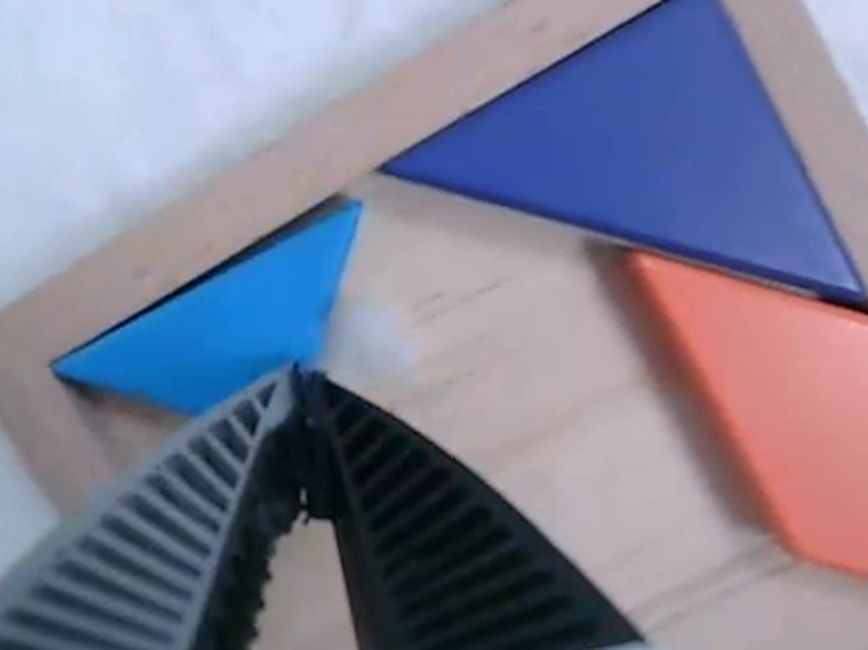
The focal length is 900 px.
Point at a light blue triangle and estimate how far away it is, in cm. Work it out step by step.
Position in the image: (229, 323)
Edge pixels: (202, 279), (259, 376)
Size in pixels = √((259 - 202)² + (376 - 279)²) = 113 px
Physical size ≈ 1.5 cm
Distance from the camera = focal length · physical size / size in pixels = 900 · 1.5 / 113 = 11.9 cm
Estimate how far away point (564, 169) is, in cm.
11.5
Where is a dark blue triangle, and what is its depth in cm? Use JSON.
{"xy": [638, 149], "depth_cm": 11.4}
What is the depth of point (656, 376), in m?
0.124
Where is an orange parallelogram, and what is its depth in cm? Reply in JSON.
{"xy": [820, 432], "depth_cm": 11.9}
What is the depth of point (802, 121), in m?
0.114
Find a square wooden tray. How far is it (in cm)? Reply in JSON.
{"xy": [518, 37], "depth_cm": 11.4}
